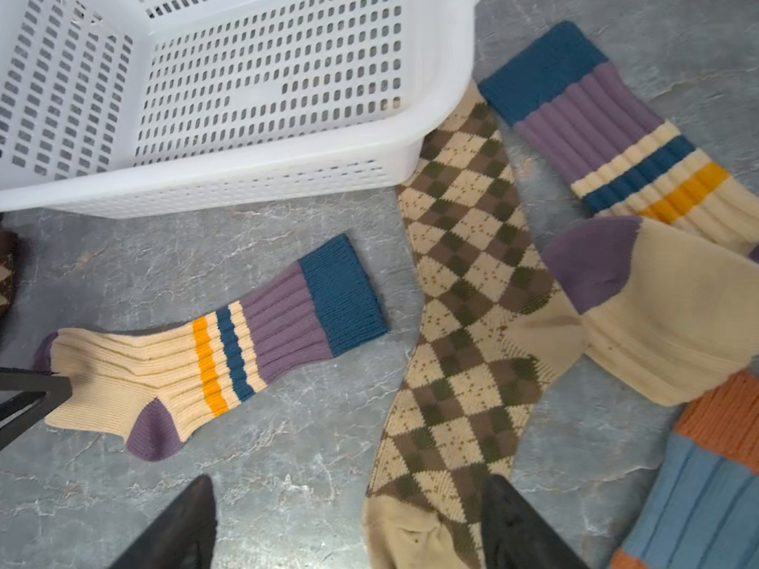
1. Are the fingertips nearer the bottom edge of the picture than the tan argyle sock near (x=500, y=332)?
Yes.
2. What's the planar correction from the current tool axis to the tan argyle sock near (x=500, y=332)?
The in-plane displacement from the gripper axis to the tan argyle sock near (x=500, y=332) amounts to 90 mm to the right and 29 mm down.
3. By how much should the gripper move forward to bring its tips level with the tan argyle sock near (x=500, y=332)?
Around 122 mm forward.
